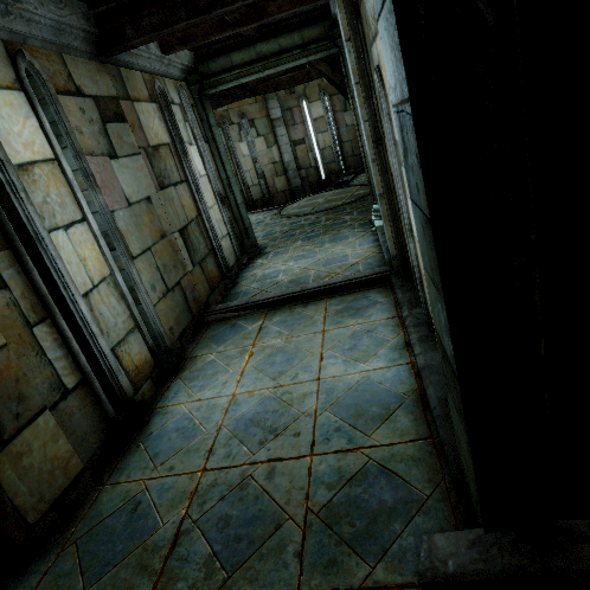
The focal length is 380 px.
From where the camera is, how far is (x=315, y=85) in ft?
49.2

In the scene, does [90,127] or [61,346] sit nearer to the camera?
[61,346]

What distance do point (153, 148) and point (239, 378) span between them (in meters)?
3.65

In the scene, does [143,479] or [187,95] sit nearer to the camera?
[143,479]

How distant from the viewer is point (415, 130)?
4.02 feet

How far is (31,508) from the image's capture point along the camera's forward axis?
3.06 m

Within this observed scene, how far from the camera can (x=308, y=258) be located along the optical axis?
751 cm

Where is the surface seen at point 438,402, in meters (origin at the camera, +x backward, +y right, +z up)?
(-2.98, 1.13, -0.83)

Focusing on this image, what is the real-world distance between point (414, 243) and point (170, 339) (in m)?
3.32

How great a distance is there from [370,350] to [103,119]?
421cm

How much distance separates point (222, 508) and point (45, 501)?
1.42 meters

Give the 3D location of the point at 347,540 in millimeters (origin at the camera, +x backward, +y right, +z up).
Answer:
(-2429, 328, -1487)

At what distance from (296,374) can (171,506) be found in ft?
5.27

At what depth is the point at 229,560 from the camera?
8.40ft

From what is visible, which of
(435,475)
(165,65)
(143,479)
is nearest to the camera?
(435,475)

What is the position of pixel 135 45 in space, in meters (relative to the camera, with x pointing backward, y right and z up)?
(-4.66, -2.02, 3.17)

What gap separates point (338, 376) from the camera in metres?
3.89

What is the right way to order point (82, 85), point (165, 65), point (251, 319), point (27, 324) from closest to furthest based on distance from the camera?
point (27, 324) < point (82, 85) < point (251, 319) < point (165, 65)

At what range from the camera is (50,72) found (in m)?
3.88

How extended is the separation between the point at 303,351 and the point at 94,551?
2485 mm

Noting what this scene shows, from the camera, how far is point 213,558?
2607mm

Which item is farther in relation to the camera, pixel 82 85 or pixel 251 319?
pixel 251 319

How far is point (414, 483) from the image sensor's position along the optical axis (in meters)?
2.61
